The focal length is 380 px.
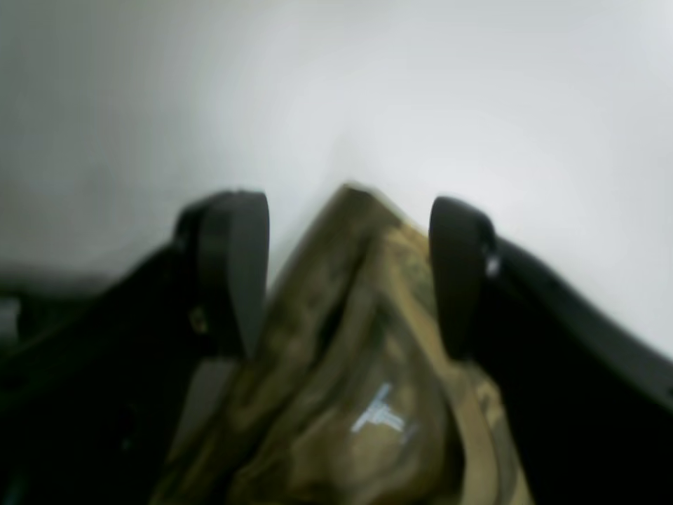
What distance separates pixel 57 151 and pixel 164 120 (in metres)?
0.061

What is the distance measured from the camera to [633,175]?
0.702 ft

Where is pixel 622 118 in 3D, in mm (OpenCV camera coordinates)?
(161, -75, 211)

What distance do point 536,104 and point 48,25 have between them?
263 mm

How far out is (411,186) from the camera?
0.699 ft

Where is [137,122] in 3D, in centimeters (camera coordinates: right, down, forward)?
(-10.7, -7.0, 20.8)

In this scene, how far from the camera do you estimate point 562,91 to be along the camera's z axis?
21.1 cm

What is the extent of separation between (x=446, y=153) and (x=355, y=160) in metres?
0.051

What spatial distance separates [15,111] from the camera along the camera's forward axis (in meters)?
0.207

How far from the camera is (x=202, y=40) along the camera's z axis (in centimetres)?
20.1

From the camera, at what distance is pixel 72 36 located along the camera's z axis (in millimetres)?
201

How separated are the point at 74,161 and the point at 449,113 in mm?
206

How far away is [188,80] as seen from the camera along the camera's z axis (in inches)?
8.02

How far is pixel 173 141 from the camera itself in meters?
0.209
